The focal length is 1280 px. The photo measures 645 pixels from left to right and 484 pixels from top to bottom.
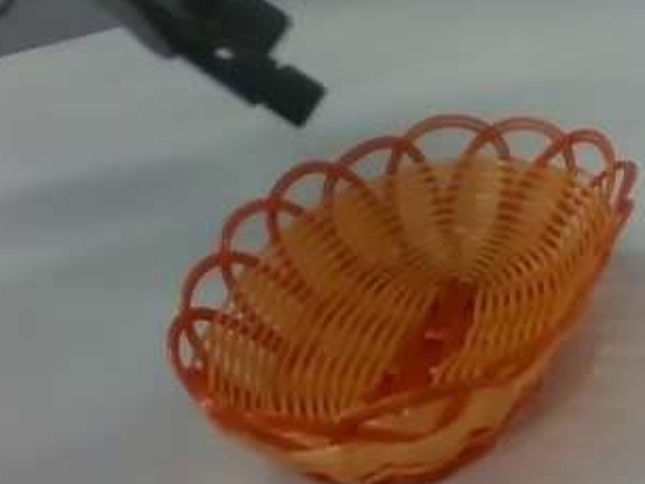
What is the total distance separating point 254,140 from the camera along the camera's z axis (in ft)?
1.976

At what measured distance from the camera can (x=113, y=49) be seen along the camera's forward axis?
778 mm

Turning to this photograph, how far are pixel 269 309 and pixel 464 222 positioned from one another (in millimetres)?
72

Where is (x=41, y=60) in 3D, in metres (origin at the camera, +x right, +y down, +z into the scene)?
(-0.168, -0.109, 0.787)

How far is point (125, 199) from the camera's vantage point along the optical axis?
22.35 inches

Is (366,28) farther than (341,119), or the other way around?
(366,28)

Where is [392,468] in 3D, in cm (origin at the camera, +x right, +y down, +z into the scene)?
(1.8, 5.9, 33.1)

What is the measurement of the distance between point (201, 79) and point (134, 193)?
143mm

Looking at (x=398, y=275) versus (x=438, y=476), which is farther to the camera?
(x=398, y=275)

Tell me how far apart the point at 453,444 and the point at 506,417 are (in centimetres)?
2.9

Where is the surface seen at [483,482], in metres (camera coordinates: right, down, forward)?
(0.043, 0.065, 0.341)

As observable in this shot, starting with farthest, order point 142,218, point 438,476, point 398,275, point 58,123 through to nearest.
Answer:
1. point 58,123
2. point 142,218
3. point 398,275
4. point 438,476

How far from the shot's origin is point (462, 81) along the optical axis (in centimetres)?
62.4

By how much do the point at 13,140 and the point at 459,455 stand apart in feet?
1.270

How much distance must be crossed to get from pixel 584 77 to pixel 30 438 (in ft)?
1.041

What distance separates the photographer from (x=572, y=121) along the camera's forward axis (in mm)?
552

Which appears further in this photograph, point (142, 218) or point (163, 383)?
point (142, 218)

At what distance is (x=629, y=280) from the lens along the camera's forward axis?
1.388 feet

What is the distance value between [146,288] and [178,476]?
0.411 feet

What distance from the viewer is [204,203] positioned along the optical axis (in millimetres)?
547

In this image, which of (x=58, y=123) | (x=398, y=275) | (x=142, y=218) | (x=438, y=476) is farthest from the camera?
(x=58, y=123)

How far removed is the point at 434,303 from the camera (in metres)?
0.404

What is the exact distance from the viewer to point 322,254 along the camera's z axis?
0.417 m
